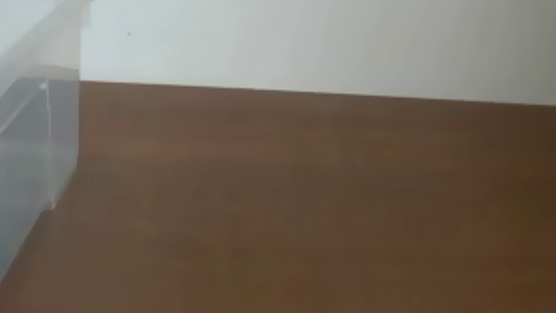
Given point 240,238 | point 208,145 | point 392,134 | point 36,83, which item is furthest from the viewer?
point 392,134

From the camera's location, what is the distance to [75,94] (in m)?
0.41

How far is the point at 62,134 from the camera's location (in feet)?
1.32

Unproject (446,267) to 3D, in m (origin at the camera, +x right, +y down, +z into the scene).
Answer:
(0.109, 0.072, 0.399)

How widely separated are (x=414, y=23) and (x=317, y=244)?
0.30 metres

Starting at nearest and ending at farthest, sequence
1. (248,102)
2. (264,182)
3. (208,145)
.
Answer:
(264,182)
(208,145)
(248,102)

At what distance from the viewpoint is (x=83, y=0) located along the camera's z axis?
0.39 m

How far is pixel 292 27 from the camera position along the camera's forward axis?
602mm

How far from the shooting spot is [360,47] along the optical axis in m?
0.62

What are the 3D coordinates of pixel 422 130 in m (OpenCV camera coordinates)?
(0.135, -0.025, 0.579)

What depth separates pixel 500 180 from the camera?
0.51m

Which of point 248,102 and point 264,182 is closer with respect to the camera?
point 264,182

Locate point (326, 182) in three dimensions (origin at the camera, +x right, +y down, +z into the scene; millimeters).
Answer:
(37, 21, 479)

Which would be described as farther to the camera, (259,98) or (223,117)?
(259,98)

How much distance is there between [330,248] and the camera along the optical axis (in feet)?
1.33

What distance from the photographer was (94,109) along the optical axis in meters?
0.55

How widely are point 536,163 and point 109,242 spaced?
368 mm

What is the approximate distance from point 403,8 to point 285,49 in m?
0.12

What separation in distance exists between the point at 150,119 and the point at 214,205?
0.15 meters

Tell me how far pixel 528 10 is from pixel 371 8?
156 mm

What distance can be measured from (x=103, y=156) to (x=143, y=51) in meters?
0.16

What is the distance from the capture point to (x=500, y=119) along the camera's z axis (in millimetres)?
618

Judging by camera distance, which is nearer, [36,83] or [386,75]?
[36,83]
